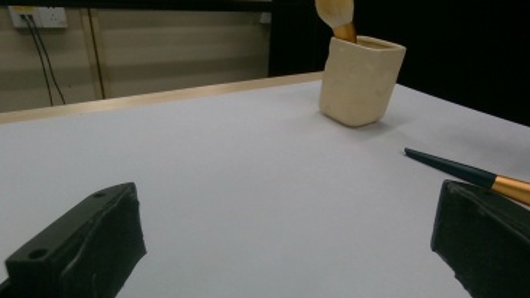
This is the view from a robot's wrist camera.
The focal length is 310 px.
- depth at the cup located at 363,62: 39.7 cm
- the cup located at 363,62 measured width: 9.5 cm
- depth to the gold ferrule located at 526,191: 32.0 cm
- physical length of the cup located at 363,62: 13.5 cm
